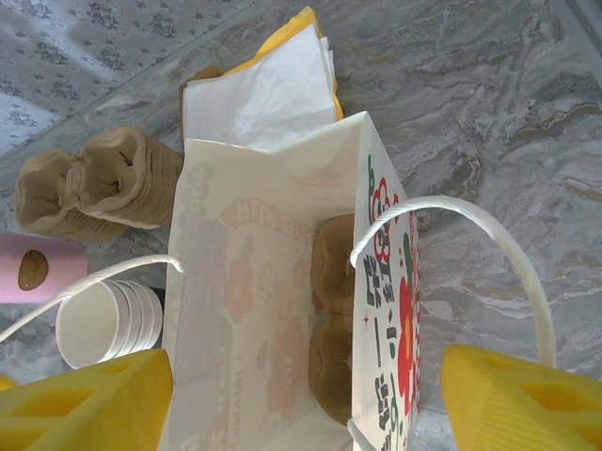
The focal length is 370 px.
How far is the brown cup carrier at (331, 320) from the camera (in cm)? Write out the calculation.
Actual size ≈ 20.1 cm
Edges: (329, 415), (334, 218)
Size in pixels = √((334 - 329)² + (415 - 218)²) = 197 px
Distance from the camera = focal length · actual size / size in pixels = 370 · 20.1 / 197 = 37.8 cm
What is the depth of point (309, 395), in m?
0.379
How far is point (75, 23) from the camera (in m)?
0.555
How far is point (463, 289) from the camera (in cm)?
38.5
